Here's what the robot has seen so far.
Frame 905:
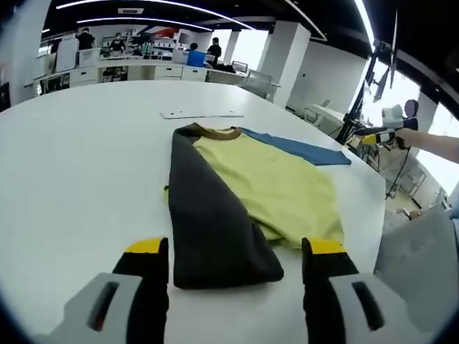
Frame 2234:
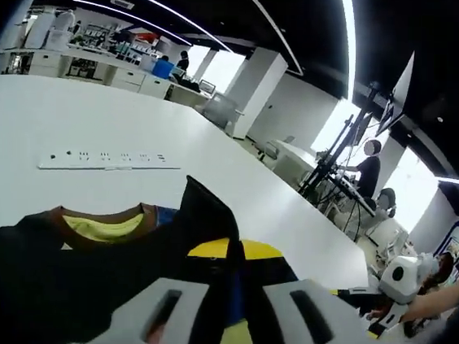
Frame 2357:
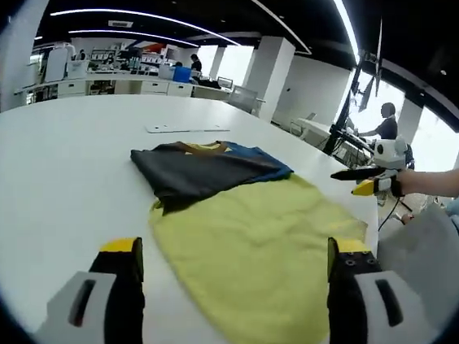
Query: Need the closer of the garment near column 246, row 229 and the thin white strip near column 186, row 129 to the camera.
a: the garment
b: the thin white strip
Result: a
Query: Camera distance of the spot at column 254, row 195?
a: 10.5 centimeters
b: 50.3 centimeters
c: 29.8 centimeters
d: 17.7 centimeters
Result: c
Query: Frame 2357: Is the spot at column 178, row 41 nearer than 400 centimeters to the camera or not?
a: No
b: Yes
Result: a
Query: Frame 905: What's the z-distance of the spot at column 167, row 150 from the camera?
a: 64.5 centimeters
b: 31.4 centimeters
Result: b
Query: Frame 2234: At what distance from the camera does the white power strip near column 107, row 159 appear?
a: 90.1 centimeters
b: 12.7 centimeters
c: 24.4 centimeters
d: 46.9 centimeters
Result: c
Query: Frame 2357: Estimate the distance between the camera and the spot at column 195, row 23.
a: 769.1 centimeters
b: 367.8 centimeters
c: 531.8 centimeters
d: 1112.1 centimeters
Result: b
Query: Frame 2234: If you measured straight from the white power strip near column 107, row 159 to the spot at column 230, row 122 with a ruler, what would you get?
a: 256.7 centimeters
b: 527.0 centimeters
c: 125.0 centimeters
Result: a
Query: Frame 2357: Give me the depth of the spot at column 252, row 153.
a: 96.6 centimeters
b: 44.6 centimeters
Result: b
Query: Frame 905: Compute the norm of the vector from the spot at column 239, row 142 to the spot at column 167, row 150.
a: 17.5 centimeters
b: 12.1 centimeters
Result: a
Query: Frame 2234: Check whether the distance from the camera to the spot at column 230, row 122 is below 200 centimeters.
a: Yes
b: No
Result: b
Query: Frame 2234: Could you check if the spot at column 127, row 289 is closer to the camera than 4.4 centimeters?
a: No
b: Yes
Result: a
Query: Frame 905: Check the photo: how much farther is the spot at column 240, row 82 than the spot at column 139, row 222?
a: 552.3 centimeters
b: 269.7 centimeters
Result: b
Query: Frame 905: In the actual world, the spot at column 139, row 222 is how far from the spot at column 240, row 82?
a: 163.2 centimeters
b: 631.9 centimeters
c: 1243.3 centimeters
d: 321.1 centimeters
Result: d
